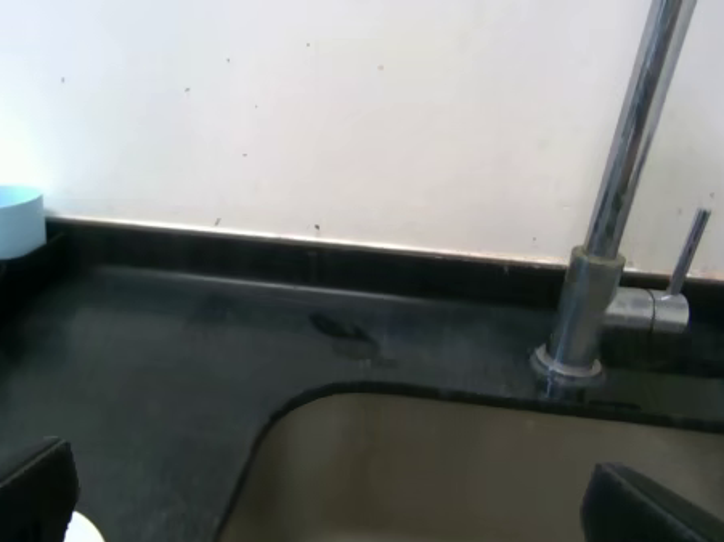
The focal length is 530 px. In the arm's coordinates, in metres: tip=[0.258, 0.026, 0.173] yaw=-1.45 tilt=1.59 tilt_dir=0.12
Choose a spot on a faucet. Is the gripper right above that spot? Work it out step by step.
Faucet: pixel (601, 305)
Going straight down, the gripper lands: below the picture
Offset right in the picture ~ 0.195 m
Offset up in the picture ~ 0.270 m
Picture right, in the arm's axes = (cos(yaw), sin(yaw)) = (cos(-1.45), sin(-1.45)) = (0.121, -0.993)
Picture up, in the arm's axes = (-sin(yaw), cos(yaw)) = (0.993, 0.121)
Move = offset right * picture right + offset up * picture up = 0.195 * (0.121, -0.993) + 0.270 * (0.993, 0.121) = (0.292, -0.161) m
New position = tip + move = (0.258, 0.026) + (0.292, -0.161) = (0.550, -0.135) m
Length of the move = sqrt(0.292**2 + (-0.161)**2) = 0.333 m
Lined up (within 0.02 m)? 0.333 >= 0.02, so no
